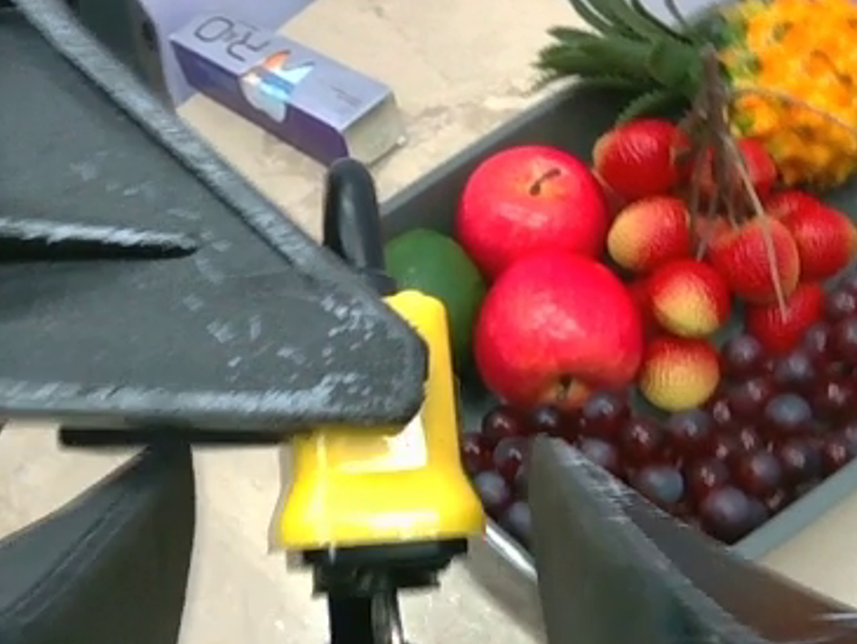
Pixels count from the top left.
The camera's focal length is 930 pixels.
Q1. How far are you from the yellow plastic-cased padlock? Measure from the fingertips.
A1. About 1.2 inches from the yellow plastic-cased padlock.

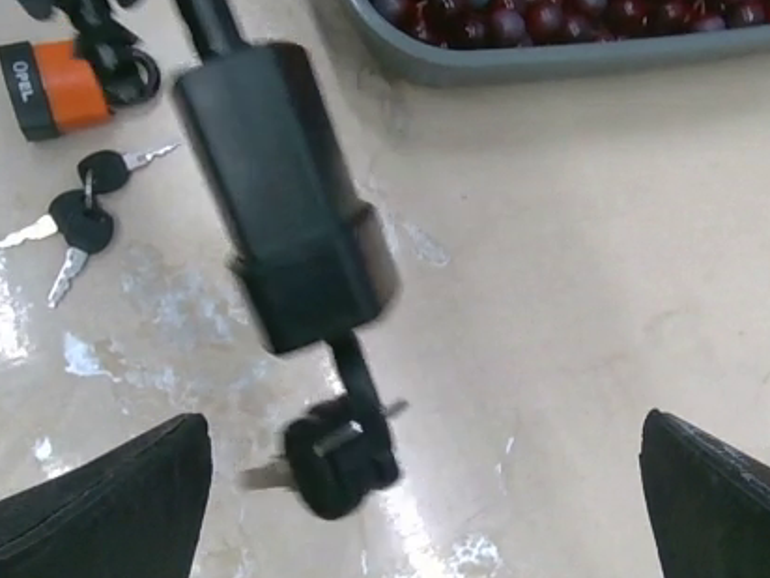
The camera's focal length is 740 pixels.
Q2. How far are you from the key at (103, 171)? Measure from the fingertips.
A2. About 11.7 inches from the key at (103, 171).

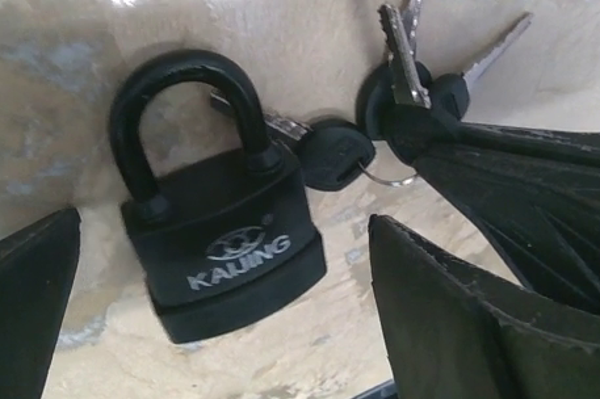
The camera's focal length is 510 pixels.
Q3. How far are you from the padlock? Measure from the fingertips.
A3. About 0.3 inches from the padlock.

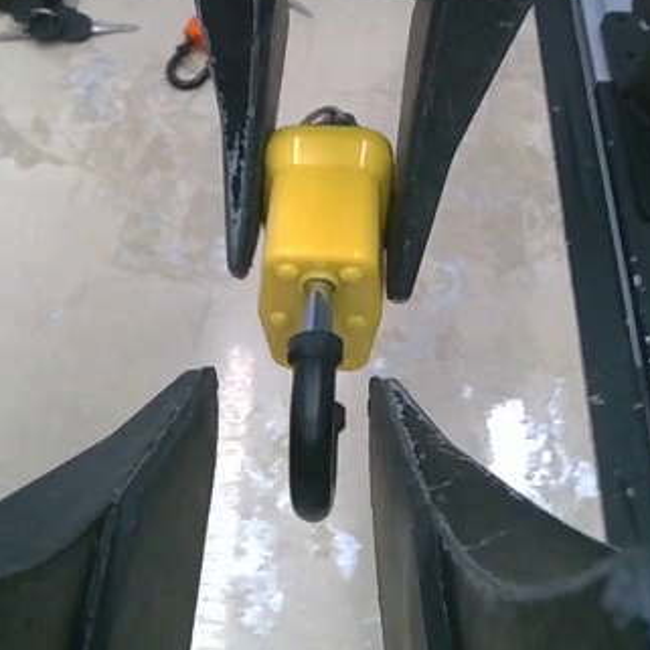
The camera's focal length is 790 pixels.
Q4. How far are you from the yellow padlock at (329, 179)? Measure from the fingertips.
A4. About 1.8 inches from the yellow padlock.

